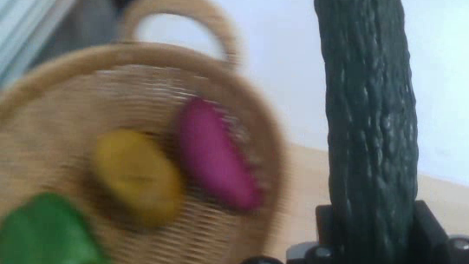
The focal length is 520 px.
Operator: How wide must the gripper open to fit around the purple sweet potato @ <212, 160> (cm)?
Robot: ~4.6 cm
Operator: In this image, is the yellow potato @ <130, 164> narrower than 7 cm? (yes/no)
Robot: yes
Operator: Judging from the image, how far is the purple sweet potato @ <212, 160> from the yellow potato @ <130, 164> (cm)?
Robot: ~6.4 cm
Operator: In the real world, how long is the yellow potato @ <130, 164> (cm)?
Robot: ~8.5 cm
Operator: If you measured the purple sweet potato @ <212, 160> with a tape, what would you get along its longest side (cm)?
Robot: ~10.0 cm
